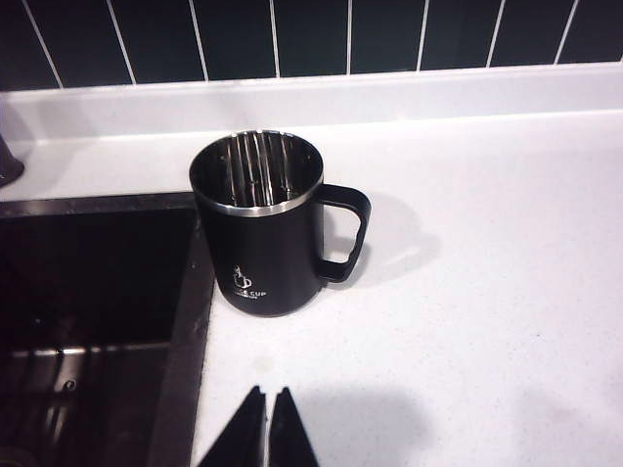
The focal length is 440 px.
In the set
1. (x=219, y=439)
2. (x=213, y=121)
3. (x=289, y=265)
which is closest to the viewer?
(x=219, y=439)

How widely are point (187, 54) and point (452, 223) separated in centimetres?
31.8

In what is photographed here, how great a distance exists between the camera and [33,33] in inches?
17.36

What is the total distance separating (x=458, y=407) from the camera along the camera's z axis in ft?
0.908

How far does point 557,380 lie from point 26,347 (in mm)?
556

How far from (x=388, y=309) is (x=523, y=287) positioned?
0.108 m

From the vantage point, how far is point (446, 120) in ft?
1.701

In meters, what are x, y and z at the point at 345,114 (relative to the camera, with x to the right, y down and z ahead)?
(0.039, -0.136, 0.505)

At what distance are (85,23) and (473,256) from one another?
0.426 meters

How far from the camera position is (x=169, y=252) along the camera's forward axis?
1.467 feet

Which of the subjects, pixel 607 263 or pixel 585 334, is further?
pixel 607 263

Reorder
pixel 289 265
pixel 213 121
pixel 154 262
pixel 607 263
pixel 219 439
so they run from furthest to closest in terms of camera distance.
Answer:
pixel 213 121
pixel 154 262
pixel 607 263
pixel 289 265
pixel 219 439

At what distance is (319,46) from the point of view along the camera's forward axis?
0.467 m

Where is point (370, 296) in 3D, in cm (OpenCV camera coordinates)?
(4.5, 4.8, 34.0)

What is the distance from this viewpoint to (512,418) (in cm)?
27.1

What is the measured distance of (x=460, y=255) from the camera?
1.209 ft

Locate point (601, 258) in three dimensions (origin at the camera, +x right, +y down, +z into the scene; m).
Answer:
(0.236, 0.021, 0.360)

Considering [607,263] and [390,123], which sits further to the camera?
[390,123]

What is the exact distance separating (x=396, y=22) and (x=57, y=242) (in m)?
0.401

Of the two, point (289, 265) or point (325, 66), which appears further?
point (325, 66)

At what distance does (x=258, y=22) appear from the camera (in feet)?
1.467

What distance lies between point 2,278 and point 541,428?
0.497m

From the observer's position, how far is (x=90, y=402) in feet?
1.625
